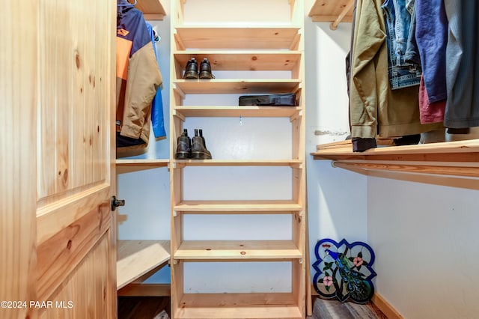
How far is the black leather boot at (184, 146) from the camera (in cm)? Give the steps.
Opposite edges: (184, 128), (183, 159)
Actual span ≈ 18.5 cm
Apparent span = √((184 - 183)² + (159 - 128)²) = 31 px
Focal length ≈ 240 px
Distance from the camera = focal length × actual span / apparent span = 240 × 18.5 / 31 = 143.2 cm
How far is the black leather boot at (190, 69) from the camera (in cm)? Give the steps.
Opposite edges: (191, 57), (191, 79)
Actual span ≈ 13.4 cm
Apparent span = 79 - 57 = 22 px
Distance from the camera = focal length × actual span / apparent span = 240 × 13.4 / 22 = 146.2 cm
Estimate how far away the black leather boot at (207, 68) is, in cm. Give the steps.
Opposite edges: (206, 58), (206, 79)
Actual span ≈ 12.8 cm
Apparent span = 79 - 58 = 21 px
Distance from the camera = focal length × actual span / apparent span = 240 × 12.8 / 21 = 146.3 cm
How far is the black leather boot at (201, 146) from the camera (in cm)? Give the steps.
Opposite edges: (201, 129), (201, 159)
Actual span ≈ 18.4 cm
Apparent span = 159 - 129 = 30 px
Distance from the camera = focal length × actual span / apparent span = 240 × 18.4 / 30 = 147.2 cm
